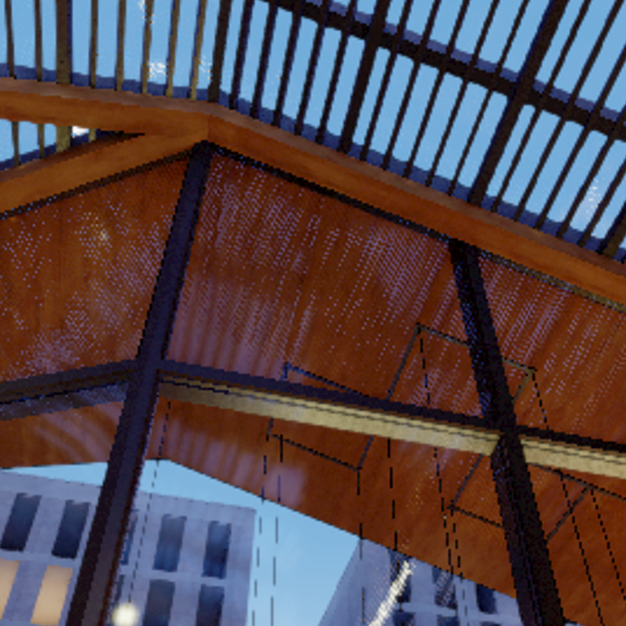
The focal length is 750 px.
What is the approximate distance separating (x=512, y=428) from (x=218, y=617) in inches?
1136

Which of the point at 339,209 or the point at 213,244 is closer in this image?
the point at 339,209

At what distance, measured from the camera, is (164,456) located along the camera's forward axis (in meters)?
8.46

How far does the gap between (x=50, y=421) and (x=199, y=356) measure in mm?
1713

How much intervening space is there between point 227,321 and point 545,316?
2878 millimetres

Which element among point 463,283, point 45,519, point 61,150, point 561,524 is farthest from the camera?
point 45,519

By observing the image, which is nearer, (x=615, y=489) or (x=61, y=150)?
(x=61, y=150)

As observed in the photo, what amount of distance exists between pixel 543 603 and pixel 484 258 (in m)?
3.26

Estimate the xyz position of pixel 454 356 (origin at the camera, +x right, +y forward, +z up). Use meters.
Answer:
(1.25, 6.57, -0.41)

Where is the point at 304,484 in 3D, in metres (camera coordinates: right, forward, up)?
(-0.08, 8.02, -1.91)

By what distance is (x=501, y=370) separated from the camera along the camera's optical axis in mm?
4550

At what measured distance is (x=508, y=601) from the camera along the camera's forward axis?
3175cm

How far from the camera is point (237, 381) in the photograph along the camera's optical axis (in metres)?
3.93

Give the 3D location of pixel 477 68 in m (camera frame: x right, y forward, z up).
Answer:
(1.11, 5.35, 1.58)

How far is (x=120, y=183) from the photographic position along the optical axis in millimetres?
6269

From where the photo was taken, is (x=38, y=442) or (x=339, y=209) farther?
(x=38, y=442)

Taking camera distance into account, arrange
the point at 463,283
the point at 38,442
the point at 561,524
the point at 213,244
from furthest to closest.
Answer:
1. the point at 38,442
2. the point at 561,524
3. the point at 213,244
4. the point at 463,283

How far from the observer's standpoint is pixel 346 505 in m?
8.00

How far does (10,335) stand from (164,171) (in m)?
2.10

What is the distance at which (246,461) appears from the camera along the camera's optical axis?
810cm

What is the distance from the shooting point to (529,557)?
345 centimetres

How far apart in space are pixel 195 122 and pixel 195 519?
28.1 meters

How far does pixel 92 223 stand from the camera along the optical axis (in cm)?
642
